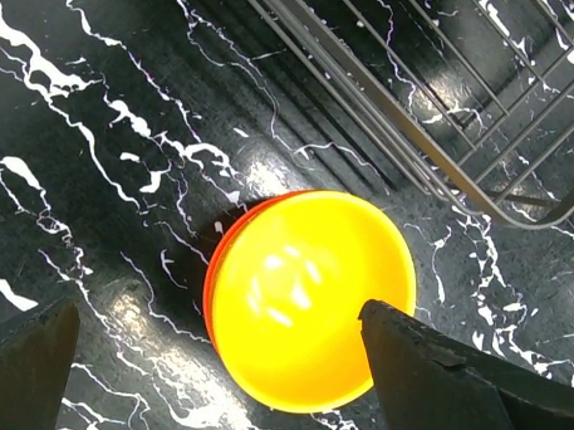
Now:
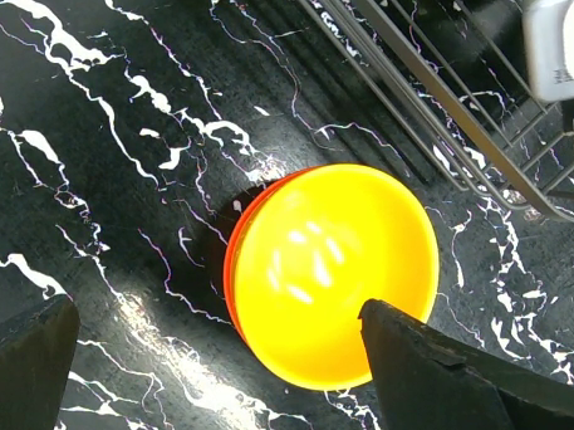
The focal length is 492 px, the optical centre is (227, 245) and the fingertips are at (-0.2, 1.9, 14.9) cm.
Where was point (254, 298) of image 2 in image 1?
[233, 322]
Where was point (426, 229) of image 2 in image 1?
[402, 250]
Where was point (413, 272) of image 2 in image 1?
[391, 291]
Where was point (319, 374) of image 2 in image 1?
[300, 396]
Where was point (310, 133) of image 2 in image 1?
[290, 154]
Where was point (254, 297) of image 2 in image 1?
[233, 321]
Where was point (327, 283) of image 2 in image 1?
[306, 305]
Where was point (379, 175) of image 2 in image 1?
[356, 200]
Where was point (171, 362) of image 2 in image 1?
[156, 383]
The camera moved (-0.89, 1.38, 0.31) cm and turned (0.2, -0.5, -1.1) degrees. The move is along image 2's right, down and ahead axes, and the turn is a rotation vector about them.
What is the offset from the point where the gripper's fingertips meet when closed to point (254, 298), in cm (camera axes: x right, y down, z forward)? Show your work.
In image 1: (233, 322)
Lens distortion: small
Corrected for the turn = (233, 322) rotated by (-0.2, 0.5, 1.1) degrees = (236, 324)
Shift in y = 324 - 298 = 26 px
Pixels from centre = 324 - 245 = 79 px
Depth = (focal length * move down - pixels from centre * move ahead) / shift = (492 * 1.38 - 79 * 0.31) / 26 = (678.96 - 24.49) / 26 = 654.47 / 26 = 25.2 cm
Right of the camera = (x - centre x) * depth / focal length = (254 - 227) * 25.2 / 492 = 1.4 cm
Down from the camera = (y - centre y) * depth / focal length = (298 - 245) * 25.2 / 492 = 2.7 cm
From the fingertips = (right, down, depth) - fingertips = (1.4, 2.7, 25.2) - (-0.2, 1.9, 14.9) = (1.6, 0.8, 10.3) cm
Would the fingertips close on that exact spot? no
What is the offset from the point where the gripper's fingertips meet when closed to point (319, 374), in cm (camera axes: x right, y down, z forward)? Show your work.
In image 1: (300, 396)
Lens distortion: small
Corrected for the turn = (300, 396) rotated by (-0.2, 0.5, 1.1) degrees = (302, 399)
Shift in y = 399 - 374 = 25 px
Pixels from centre = 399 - 245 = 154 px
Depth = (focal length * move down - pixels from centre * move ahead) / shift = (492 * 1.38 - 154 * 0.31) / 25 = (678.96 - 47.74) / 25 = 631.22 / 25 = 25.2 cm
Right of the camera = (x - centre x) * depth / focal length = (319 - 227) * 25.2 / 492 = 4.7 cm
Down from the camera = (y - centre y) * depth / focal length = (374 - 245) * 25.2 / 492 = 6.6 cm
From the fingertips = (right, down, depth) - fingertips = (4.7, 6.6, 25.2) - (-0.2, 1.9, 14.9) = (4.9, 4.7, 10.3) cm
Would the fingertips close on that exact spot? no
